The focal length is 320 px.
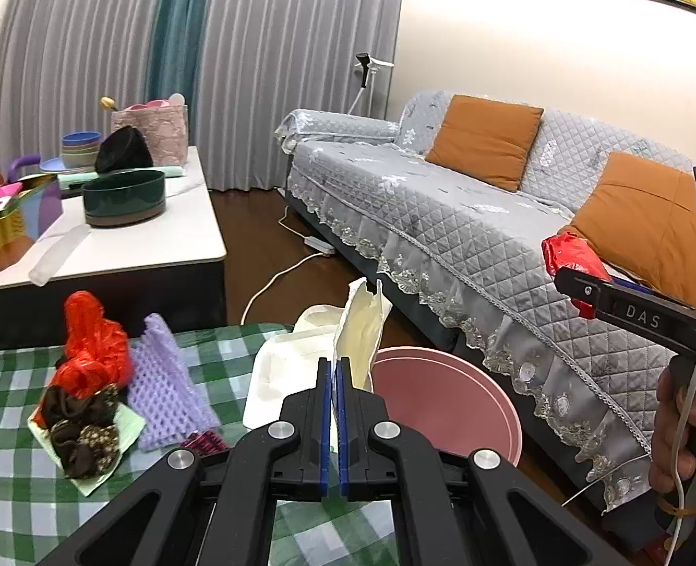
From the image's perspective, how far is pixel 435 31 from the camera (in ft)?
5.203

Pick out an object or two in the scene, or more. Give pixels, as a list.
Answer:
- cream paper carton [361, 332]
- purple net [163, 379]

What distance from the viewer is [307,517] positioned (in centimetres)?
20.1

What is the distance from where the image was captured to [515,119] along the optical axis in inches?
43.12

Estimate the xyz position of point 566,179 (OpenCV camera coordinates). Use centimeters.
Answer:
(85.5, -40.2, 99.1)

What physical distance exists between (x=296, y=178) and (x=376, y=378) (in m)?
1.357

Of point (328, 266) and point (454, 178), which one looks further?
point (328, 266)

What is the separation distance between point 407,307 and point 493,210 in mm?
364

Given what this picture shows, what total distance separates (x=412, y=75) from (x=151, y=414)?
2.375 metres

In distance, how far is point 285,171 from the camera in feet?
7.179

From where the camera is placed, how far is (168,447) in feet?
0.739

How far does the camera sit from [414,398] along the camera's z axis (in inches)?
19.05

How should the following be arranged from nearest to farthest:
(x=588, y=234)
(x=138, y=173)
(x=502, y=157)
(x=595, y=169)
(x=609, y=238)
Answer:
(x=138, y=173) < (x=609, y=238) < (x=588, y=234) < (x=595, y=169) < (x=502, y=157)

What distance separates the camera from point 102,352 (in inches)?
9.00

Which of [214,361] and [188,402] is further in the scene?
[214,361]

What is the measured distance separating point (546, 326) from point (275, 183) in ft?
6.808

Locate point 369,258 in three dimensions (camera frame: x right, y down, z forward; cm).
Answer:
(7.0, -8.2, 106.0)

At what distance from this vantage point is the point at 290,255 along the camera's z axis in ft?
4.330
